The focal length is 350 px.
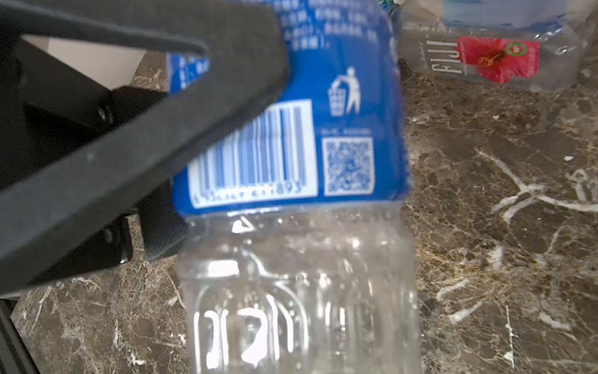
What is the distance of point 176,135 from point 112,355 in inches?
16.27

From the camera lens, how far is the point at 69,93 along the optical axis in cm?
11.9

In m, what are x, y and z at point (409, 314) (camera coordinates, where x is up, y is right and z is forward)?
(-0.030, 0.027, 0.084)

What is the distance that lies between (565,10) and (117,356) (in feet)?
1.588

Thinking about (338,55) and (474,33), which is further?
(474,33)

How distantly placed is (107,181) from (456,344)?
234 mm

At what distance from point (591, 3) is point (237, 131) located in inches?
9.60

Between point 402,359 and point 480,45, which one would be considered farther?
point 480,45

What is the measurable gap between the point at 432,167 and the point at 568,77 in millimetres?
98

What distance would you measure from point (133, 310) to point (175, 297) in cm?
6.7

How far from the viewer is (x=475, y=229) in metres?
0.243

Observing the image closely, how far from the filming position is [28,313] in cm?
50.1

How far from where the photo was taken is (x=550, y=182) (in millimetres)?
232

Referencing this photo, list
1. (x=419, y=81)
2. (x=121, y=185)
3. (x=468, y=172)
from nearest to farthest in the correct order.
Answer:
(x=121, y=185), (x=468, y=172), (x=419, y=81)

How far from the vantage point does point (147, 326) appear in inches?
14.62

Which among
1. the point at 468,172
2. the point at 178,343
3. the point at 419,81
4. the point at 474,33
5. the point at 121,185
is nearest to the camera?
the point at 121,185

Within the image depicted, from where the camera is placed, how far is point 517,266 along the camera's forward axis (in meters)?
0.223

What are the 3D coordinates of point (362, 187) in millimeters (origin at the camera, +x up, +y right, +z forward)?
(0, 14, 76)

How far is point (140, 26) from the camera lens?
0.069 m

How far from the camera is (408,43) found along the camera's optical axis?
28.2 cm

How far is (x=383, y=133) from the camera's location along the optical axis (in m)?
0.080

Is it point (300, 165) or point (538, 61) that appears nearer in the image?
point (300, 165)

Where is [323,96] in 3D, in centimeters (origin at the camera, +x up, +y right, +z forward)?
(1.8, 0.5, 7.5)
